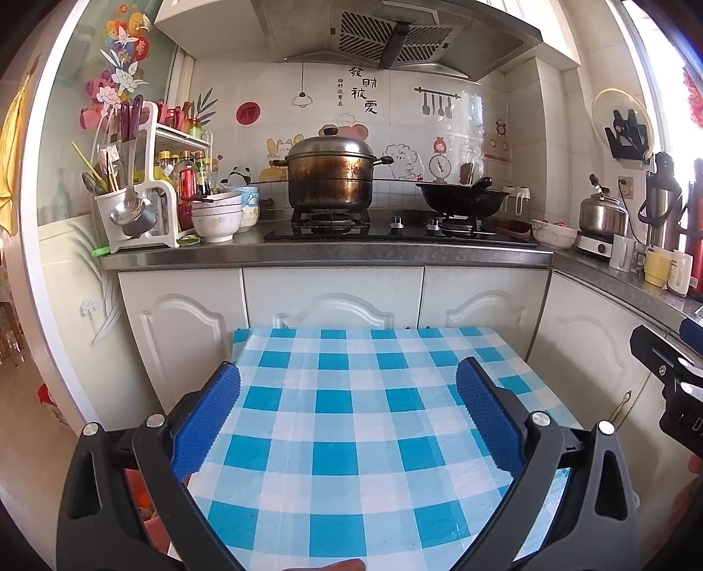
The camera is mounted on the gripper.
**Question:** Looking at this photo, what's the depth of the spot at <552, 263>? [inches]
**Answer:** 23.2 inches

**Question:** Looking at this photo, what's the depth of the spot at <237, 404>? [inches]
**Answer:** 14.5 inches

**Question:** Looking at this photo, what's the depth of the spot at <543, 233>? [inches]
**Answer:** 26.2 inches

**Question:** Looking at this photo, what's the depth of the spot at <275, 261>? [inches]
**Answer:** 21.5 inches

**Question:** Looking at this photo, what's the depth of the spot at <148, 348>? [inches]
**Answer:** 24.6 inches

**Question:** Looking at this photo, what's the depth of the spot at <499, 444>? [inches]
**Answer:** 2.7 inches

